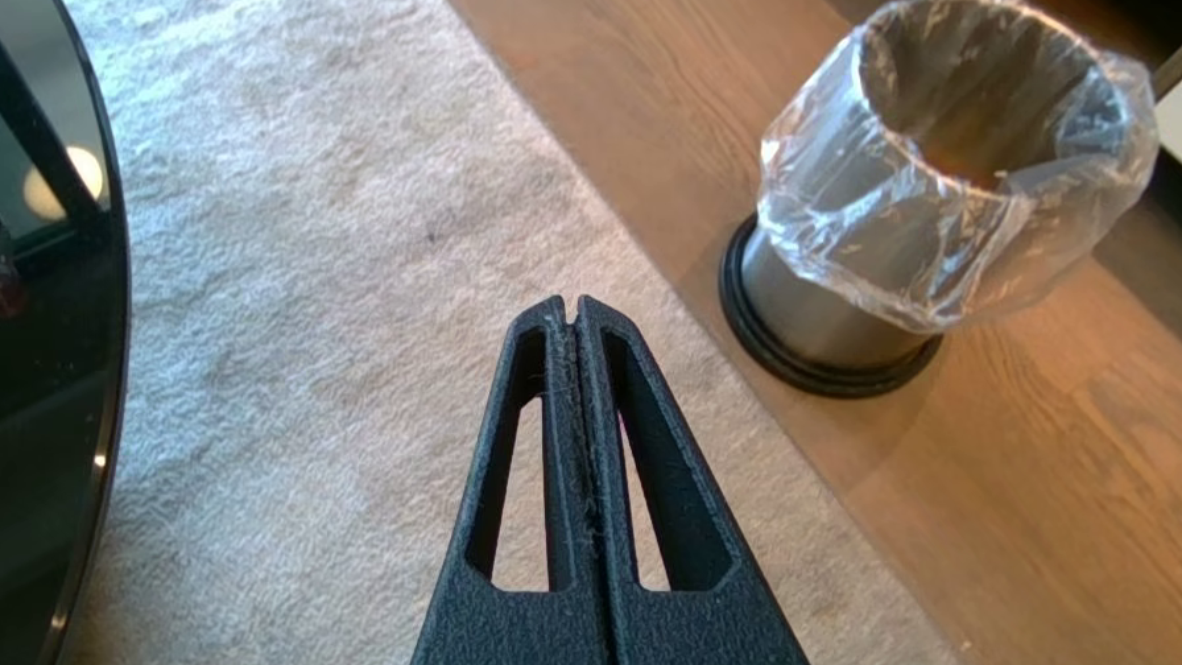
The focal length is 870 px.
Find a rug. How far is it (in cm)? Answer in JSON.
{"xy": [364, 206], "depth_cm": 91.6}
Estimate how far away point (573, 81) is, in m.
1.005
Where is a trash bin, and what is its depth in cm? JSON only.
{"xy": [962, 140], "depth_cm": 72.3}
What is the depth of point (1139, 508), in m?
0.807
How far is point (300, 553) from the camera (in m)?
0.764
